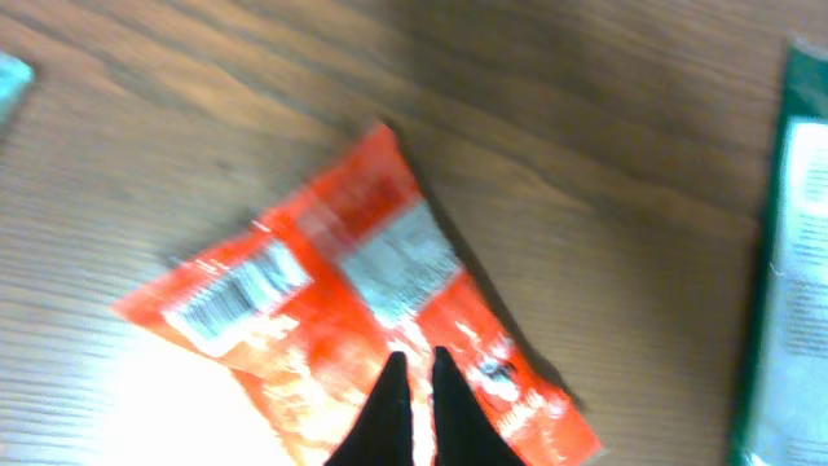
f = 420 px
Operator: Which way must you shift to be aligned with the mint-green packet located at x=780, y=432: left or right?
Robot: Right.
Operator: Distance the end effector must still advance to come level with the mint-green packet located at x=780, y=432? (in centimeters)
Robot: 7.6 centimeters.
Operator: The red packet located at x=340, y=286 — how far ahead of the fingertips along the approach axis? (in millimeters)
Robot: 50 millimeters.
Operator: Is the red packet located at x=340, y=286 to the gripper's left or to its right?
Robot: Left.
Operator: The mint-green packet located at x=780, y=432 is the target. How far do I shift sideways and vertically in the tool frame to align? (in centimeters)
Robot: Right 18.3 centimeters, then down 10.5 centimeters.
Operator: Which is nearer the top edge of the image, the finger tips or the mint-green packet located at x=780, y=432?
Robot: The finger tips.
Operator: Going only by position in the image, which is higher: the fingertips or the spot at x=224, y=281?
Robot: The spot at x=224, y=281.
